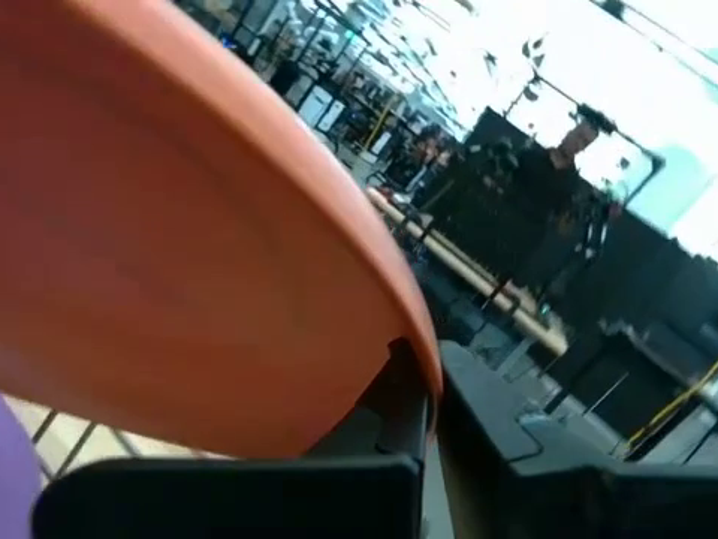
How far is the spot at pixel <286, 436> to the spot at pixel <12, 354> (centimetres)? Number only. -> 9.7
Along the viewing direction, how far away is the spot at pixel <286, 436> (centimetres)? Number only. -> 16.3
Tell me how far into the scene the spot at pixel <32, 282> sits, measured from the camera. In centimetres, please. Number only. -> 14.9
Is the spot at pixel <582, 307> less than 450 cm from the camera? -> yes
